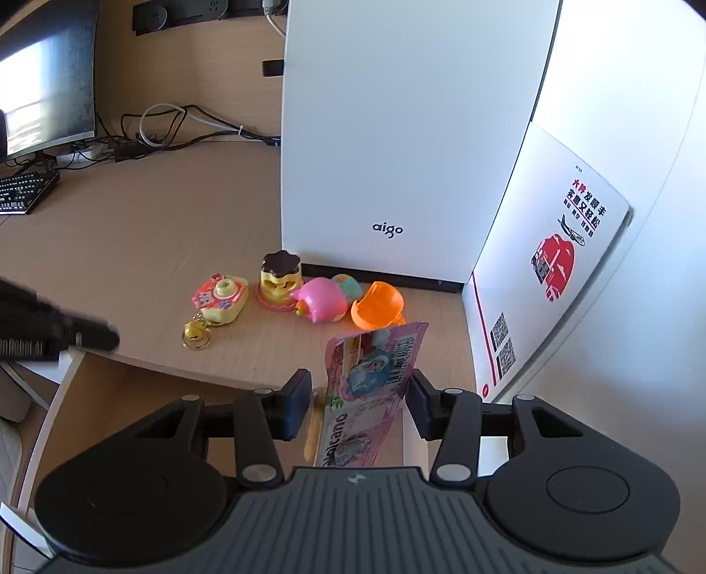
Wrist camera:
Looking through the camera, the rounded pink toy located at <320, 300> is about 0.33 m away.
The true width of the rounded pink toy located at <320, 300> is 0.05 m.
